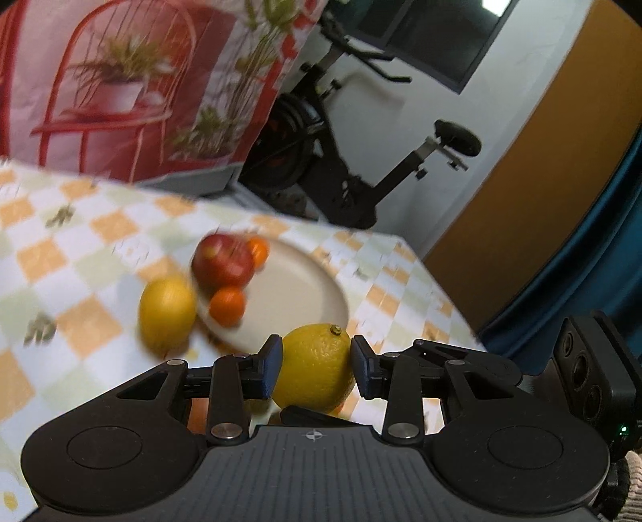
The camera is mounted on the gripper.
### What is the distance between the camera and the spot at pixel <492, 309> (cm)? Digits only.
85.6

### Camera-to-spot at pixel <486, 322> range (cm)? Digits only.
88.8

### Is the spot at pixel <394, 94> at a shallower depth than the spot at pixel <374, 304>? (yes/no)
no

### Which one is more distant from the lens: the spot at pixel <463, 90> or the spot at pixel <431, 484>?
spot at pixel <463, 90>

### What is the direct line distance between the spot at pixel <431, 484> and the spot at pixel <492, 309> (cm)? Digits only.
99.2

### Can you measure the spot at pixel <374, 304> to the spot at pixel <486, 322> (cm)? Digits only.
67.1

